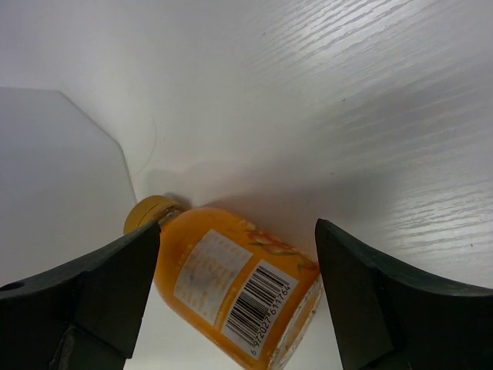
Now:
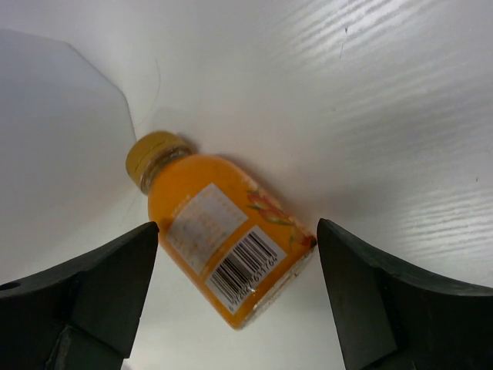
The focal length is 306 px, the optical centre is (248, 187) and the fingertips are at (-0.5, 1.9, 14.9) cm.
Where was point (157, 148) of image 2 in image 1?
[153, 209]
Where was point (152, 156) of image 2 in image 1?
[150, 217]
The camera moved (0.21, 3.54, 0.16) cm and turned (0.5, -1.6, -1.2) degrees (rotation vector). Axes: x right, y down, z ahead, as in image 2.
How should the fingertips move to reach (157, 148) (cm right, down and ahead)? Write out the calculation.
Same point in image 1: (153, 209)
Lens distortion: small
Corrected for the turn = (153, 209) rotated by (-0.5, 1.6, 1.2) degrees = (162, 210)
Disparity in y = 210 - 148 = 62 px
Pixels from centre = 210 - 187 = 23 px
Depth = (focal length * move down - pixels from centre * move ahead) / disparity = (306 * 3.54 - 23 * 0.16) / 62 = (1083.24 - 3.68) / 62 = 1079.56 / 62 = 17.4 cm
Right of the camera = (x - centre x) * depth / focal length = (157 - 248) * 17.4 / 306 = -5.2 cm
Down from the camera = (y - centre y) * depth / focal length = (148 - 187) * 17.4 / 306 = -2.2 cm
Offset = (right, down, depth) - fingertips = (-5.2, -2.2, 17.4) - (-0.5, 1.9, 14.9) = (-4.7, -4.1, 2.5) cm
Between the fingers? no
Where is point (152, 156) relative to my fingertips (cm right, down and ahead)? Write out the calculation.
Same point in image 1: (150, 217)
Lens distortion: small
Corrected for the turn = (150, 217) rotated by (-0.5, 1.6, 1.2) degrees = (159, 217)
Disparity in y = 217 - 156 = 61 px
Pixels from centre = 217 - 187 = 30 px
Depth = (focal length * move down - pixels from centre * move ahead) / disparity = (306 * 3.54 - 30 * 0.16) / 61 = (1083.24 - 4.8) / 61 = 1078.44 / 61 = 17.7 cm
Right of the camera = (x - centre x) * depth / focal length = (152 - 248) * 17.7 / 306 = -5.6 cm
Down from the camera = (y - centre y) * depth / focal length = (156 - 187) * 17.7 / 306 = -1.8 cm
Offset = (right, down, depth) - fingertips = (-5.6, -1.8, 17.7) - (-0.5, 1.9, 14.9) = (-5.1, -3.7, 2.8) cm
Between the fingers? no
